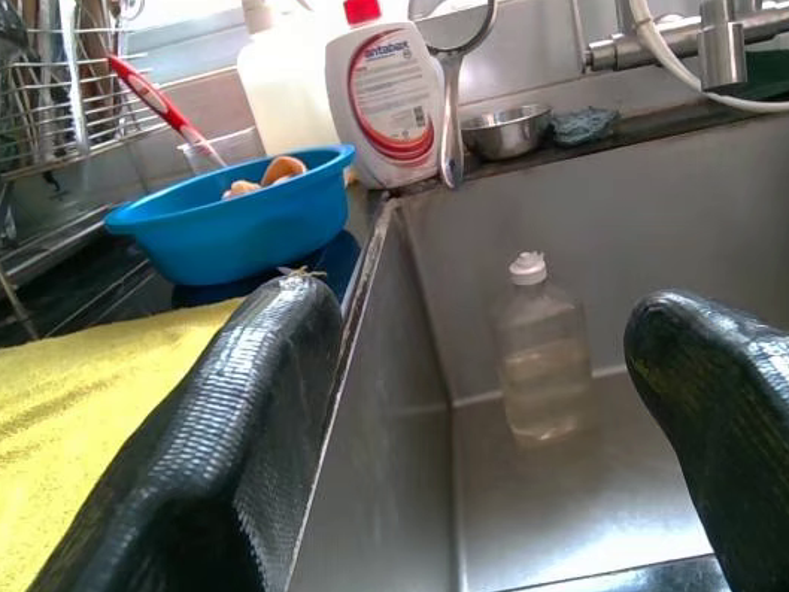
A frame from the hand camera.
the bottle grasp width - 0.077 m.
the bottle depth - 0.495 m.
